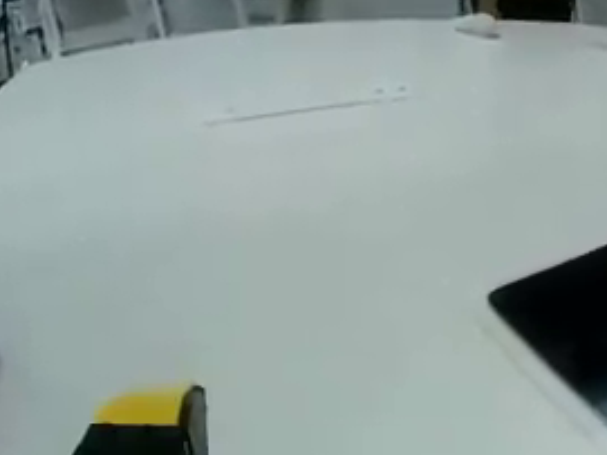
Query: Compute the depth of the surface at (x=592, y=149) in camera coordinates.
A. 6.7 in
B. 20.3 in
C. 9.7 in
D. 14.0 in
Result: B. 20.3 in
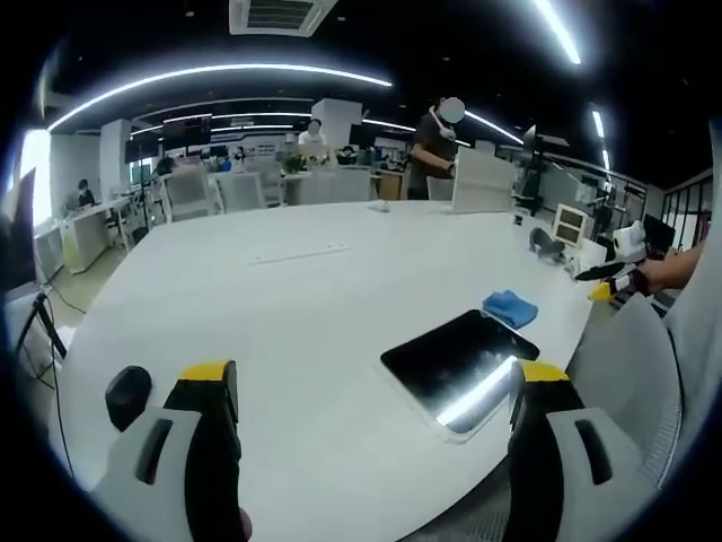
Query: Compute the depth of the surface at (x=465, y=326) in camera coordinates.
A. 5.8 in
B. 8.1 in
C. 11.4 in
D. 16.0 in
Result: D. 16.0 in
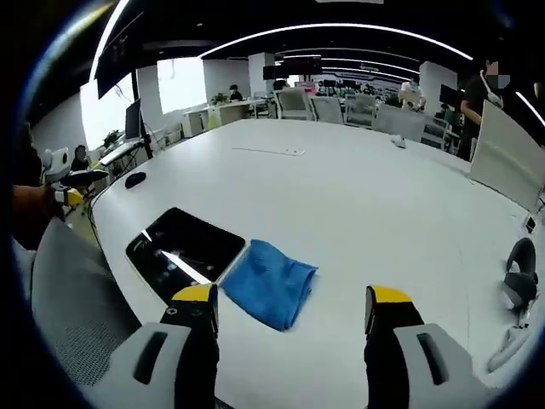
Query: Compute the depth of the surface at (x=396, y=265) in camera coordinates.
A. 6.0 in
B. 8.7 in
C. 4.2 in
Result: B. 8.7 in
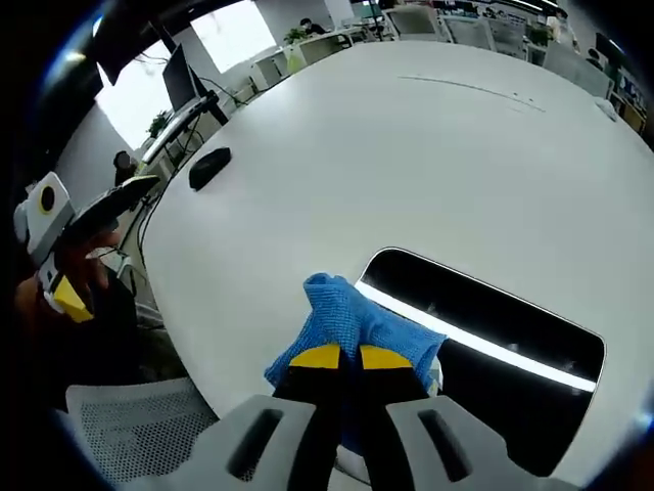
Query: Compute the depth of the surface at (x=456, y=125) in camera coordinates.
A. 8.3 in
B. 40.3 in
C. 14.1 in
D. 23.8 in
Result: A. 8.3 in
